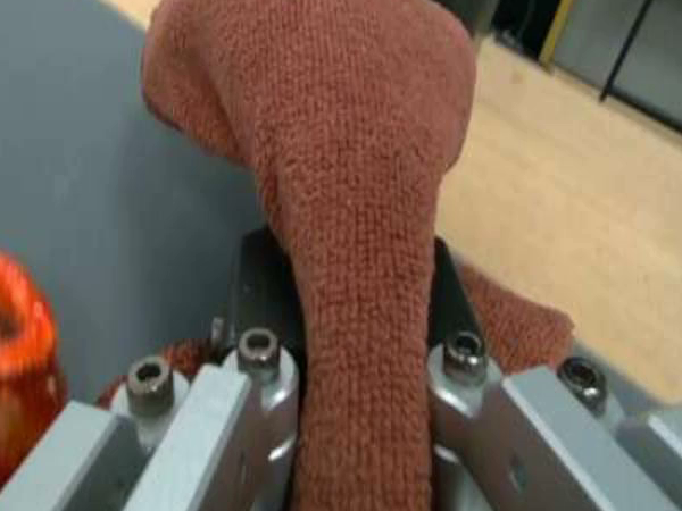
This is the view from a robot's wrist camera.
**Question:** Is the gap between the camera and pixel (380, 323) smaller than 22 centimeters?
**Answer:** Yes.

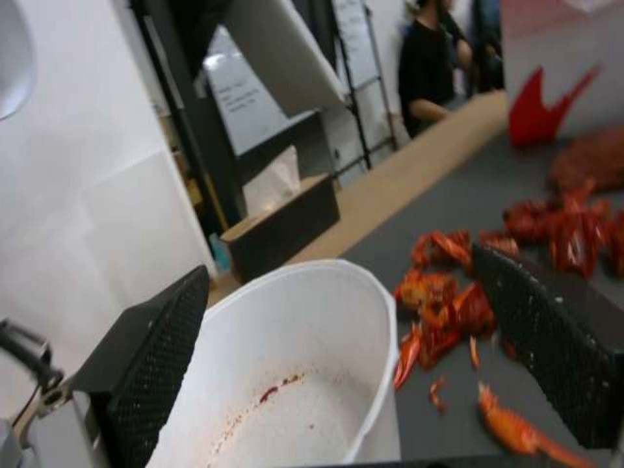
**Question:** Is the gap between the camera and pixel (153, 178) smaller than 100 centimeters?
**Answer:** Yes.

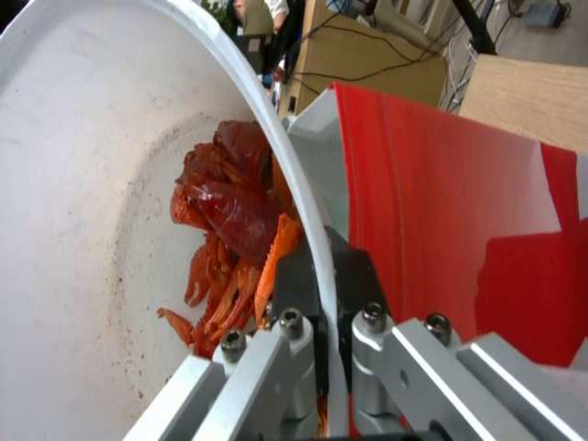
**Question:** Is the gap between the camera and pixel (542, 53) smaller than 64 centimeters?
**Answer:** No.

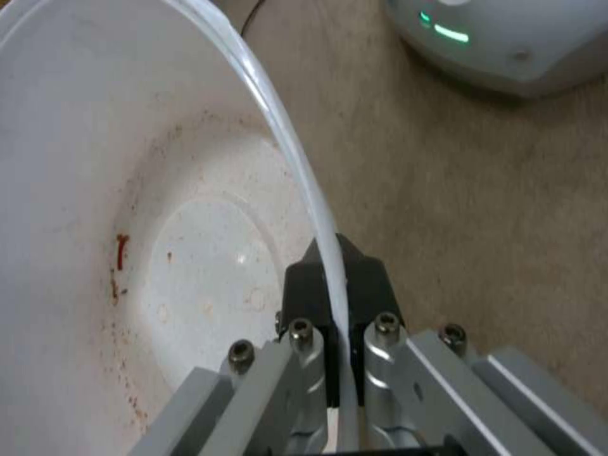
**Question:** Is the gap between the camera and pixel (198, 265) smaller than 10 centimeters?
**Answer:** No.

